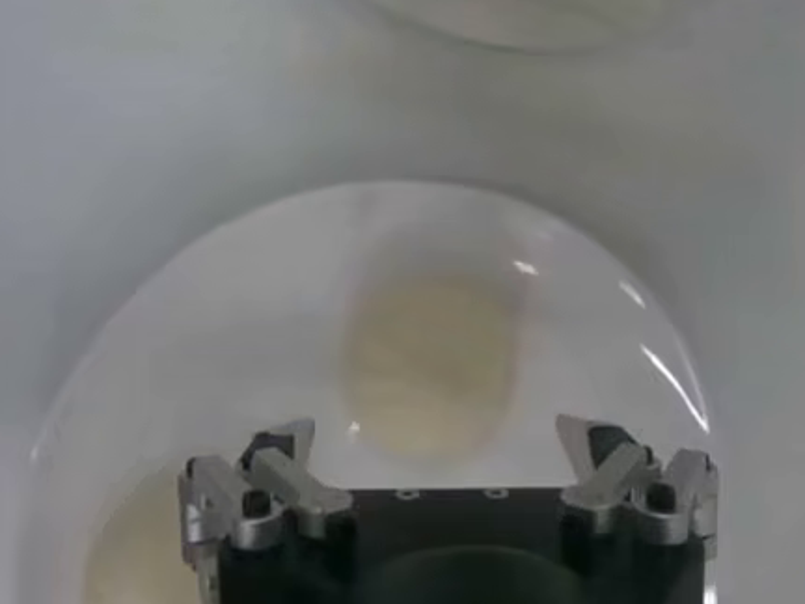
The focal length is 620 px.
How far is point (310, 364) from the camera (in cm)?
26.5
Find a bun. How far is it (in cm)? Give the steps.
Location: (427, 364)
Endpoints: (431, 278), (431, 457)
Size in pixels = 457 - 278 = 179 px
Real size: about 8.0 cm
Distance from the camera = focal length * real size / size in pixels = 620 * 8.0 / 179 = 27.7 cm
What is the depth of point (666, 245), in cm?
29.5
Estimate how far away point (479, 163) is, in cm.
27.9
